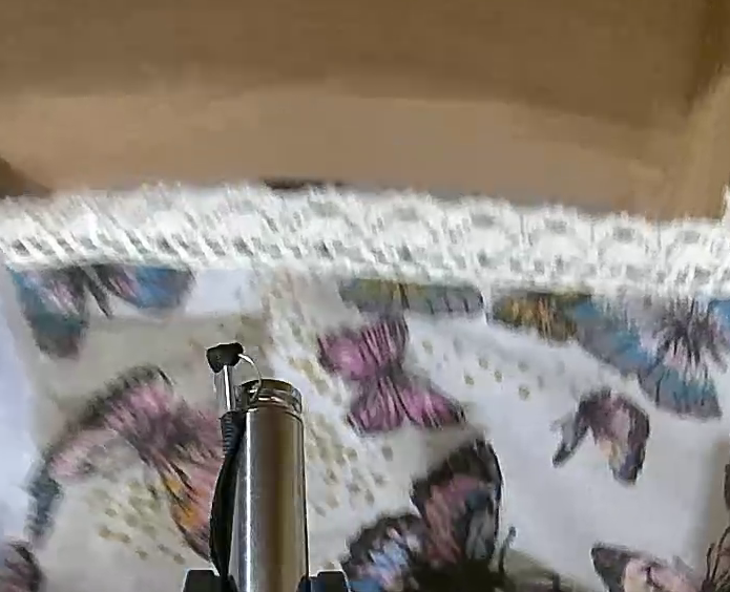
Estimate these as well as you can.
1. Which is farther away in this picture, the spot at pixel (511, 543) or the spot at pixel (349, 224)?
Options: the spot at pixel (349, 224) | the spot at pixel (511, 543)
the spot at pixel (349, 224)
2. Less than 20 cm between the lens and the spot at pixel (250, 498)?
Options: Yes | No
Yes
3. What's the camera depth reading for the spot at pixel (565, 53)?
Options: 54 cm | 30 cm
30 cm
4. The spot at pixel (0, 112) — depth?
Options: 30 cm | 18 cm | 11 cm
30 cm
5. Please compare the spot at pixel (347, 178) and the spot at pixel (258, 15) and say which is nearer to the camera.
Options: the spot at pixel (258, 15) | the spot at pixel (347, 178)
the spot at pixel (258, 15)
